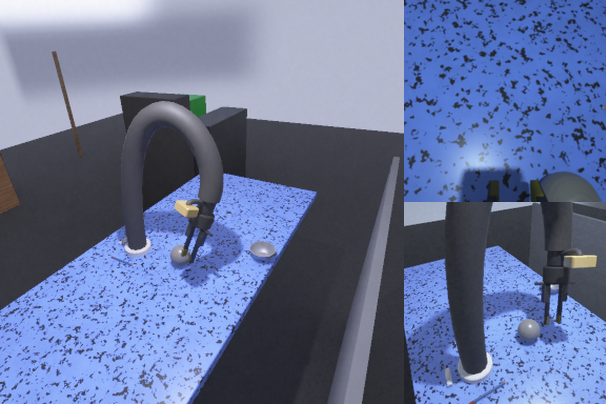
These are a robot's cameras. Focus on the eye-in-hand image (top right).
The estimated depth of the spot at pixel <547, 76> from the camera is 291 millimetres.
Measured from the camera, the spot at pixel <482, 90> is 267 millimetres away.
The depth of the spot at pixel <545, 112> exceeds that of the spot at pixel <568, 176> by 81 millimetres.
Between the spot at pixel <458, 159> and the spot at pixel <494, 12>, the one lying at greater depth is the spot at pixel <494, 12>.
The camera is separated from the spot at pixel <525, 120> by 257 millimetres.
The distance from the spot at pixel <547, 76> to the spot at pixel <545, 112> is 65 millimetres.
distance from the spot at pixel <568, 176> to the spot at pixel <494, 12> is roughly 300 millimetres
